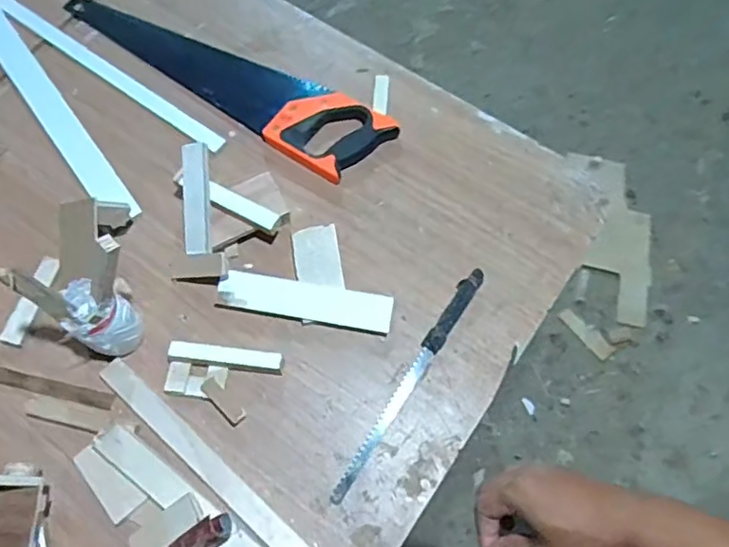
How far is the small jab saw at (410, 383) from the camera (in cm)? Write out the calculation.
Endpoints: (479, 268), (332, 503)
True size ≈ 31.4 cm
Apparent size = sqrt((479 - 332)^2 + (503 - 268)^2) = 277 px
Focal length ≈ 600 px
Depth = focal length * true size / apparent size = 600 * 31.4 / 277 = 68.0 cm
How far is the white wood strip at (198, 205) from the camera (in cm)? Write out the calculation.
Endpoints: (194, 143), (197, 254)
True size ≈ 13.2 cm
Apparent size = sqrt((197 - 194)^2 + (254 - 143)^2) = 111 px
Depth = focal length * true size / apparent size = 600 * 13.2 / 111 = 71.4 cm
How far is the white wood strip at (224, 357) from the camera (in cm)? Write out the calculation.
Endpoints: (168, 349), (282, 364)
True size ≈ 13.1 cm
Apparent size = sqrt((282 - 168)^2 + (364 - 349)^2) = 115 px
Depth = focal length * true size / apparent size = 600 * 13.1 / 115 = 68.3 cm
